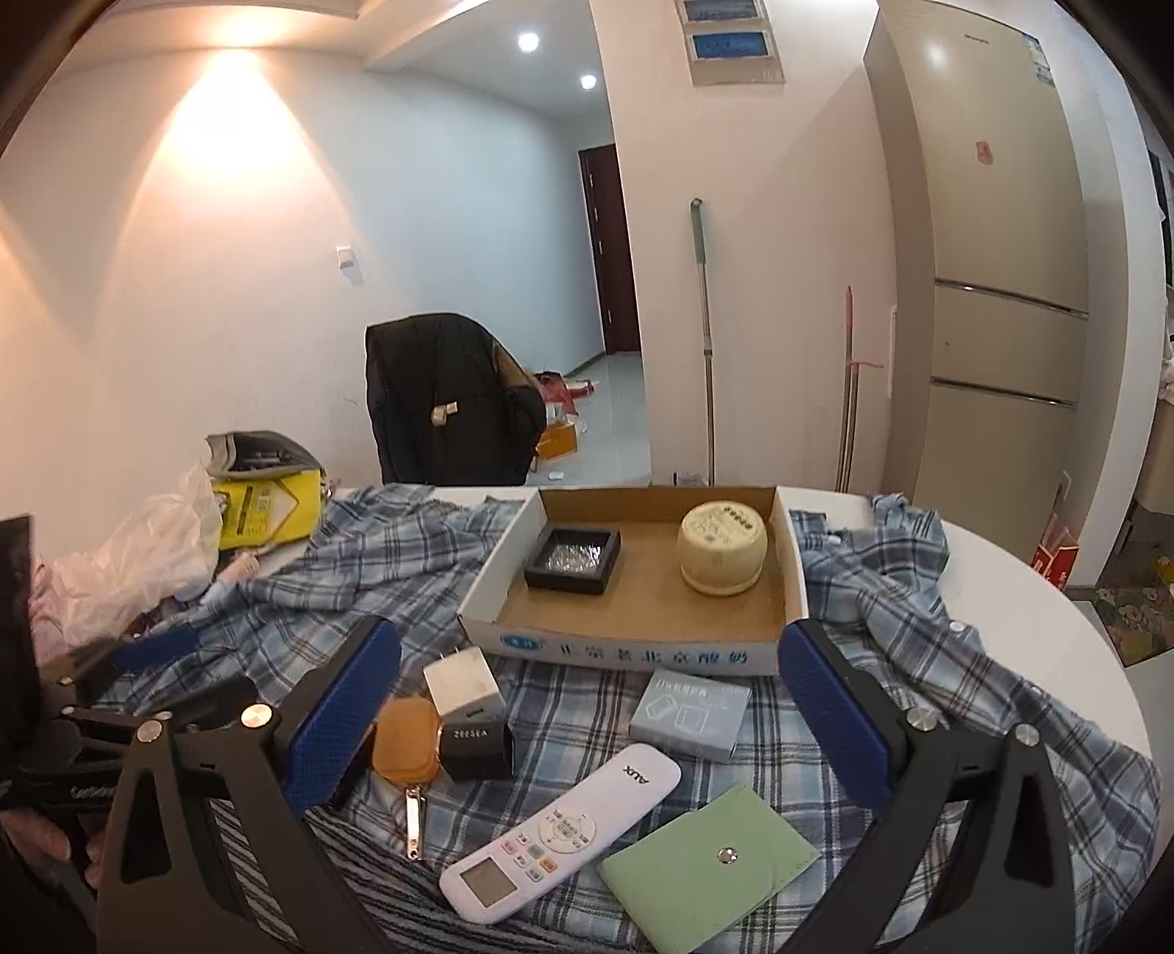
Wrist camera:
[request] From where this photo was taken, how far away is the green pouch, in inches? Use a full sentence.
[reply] The green pouch has a depth from the camera of 6.3 inches.
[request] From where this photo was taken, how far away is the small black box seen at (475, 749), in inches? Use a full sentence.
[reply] The small black box seen at (475, 749) has a depth from the camera of 8.8 inches.
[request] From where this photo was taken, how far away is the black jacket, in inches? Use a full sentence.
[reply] The black jacket has a depth from the camera of 58.6 inches.
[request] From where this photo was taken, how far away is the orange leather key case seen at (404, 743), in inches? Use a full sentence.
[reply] The orange leather key case seen at (404, 743) has a depth from the camera of 9.4 inches.
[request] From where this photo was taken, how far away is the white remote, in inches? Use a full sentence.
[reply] The white remote has a depth from the camera of 7.3 inches.
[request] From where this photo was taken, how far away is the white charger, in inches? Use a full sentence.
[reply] The white charger has a depth from the camera of 10.9 inches.
